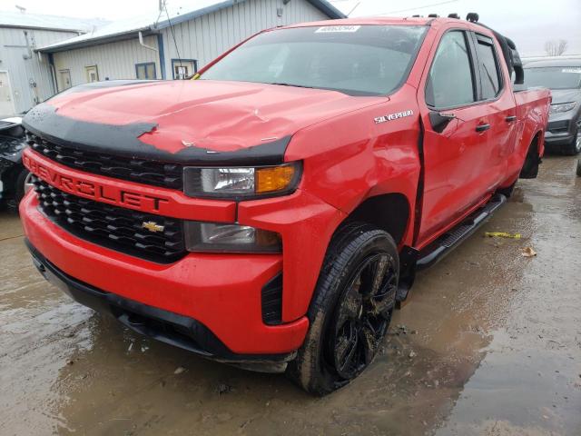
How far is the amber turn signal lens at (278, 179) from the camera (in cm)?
172.0
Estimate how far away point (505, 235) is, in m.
4.75
